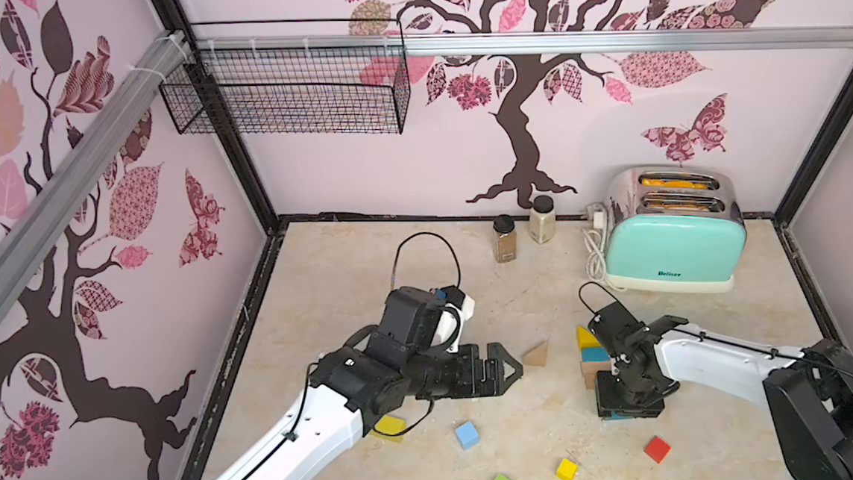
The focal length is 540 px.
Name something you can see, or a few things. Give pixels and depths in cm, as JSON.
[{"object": "red cube block", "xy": [656, 448], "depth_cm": 89.2}, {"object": "brown spice jar", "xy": [506, 242], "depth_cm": 112.8}, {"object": "white toaster power cord", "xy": [597, 216], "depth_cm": 109.2}, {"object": "pale spice jar", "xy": [542, 219], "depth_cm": 113.6}, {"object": "small yellow cube block", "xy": [567, 470], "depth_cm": 85.9}, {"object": "mint green toaster", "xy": [671, 230], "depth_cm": 99.2}]
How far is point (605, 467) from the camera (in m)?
0.879
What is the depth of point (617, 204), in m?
1.054
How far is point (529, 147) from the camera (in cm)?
115.0
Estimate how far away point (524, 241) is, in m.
1.196
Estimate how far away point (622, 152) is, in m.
1.168
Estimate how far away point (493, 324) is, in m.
1.068
